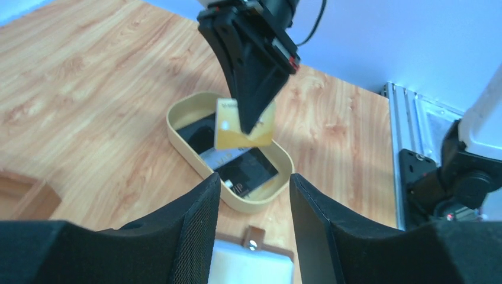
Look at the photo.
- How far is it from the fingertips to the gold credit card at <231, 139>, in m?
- 0.140m away.
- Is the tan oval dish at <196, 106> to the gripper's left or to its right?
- It's left for the tan oval dish at <196, 106>.
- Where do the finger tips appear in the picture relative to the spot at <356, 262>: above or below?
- In the picture, the finger tips are above the spot at <356, 262>.
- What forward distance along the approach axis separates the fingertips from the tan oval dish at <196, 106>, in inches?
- Roughly 8.4in.
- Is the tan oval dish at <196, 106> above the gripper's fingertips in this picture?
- Yes.
